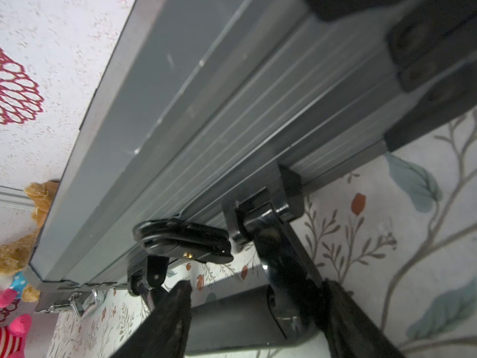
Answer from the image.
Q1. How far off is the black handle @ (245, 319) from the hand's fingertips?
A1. 0.018 meters

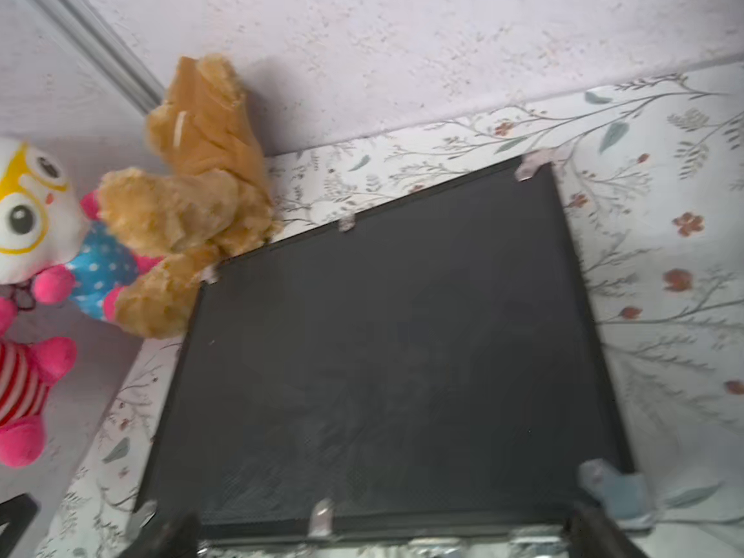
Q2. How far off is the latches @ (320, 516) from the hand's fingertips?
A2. 0.145 meters

